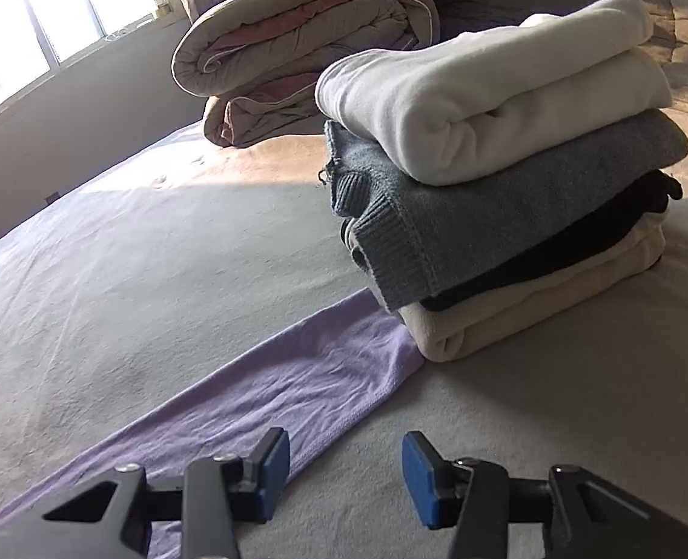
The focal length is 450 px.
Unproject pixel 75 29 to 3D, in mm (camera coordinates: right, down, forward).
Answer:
(-1425, -1401, 1840)

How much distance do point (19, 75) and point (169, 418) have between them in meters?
2.572

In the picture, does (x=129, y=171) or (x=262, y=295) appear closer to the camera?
(x=262, y=295)

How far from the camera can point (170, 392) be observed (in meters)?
0.305

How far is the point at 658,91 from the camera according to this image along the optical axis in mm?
205

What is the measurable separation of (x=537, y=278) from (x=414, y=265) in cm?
8.4

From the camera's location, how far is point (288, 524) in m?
0.198

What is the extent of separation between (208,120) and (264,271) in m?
0.577

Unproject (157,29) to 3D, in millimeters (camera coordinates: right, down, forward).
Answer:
(-929, -1296, 1901)

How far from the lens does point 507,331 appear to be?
0.257 meters

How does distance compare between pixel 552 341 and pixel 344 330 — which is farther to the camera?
pixel 344 330

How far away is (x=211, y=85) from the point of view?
0.761 m

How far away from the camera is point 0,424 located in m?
0.342

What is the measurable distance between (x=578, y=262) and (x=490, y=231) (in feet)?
0.215

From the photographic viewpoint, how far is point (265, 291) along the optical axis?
0.371 meters

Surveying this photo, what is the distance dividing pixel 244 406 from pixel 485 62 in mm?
242

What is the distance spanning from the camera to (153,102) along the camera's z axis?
206.5 centimetres

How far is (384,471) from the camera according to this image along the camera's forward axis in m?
0.209

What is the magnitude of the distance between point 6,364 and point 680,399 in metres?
0.652

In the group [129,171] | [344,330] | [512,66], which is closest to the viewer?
[512,66]

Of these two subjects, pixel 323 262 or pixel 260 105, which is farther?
pixel 260 105

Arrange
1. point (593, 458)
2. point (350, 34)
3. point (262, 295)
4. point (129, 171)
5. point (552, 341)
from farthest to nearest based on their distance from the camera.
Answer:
point (129, 171)
point (350, 34)
point (262, 295)
point (552, 341)
point (593, 458)

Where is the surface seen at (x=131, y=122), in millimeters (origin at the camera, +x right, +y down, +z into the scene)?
(-1092, -846, 2066)
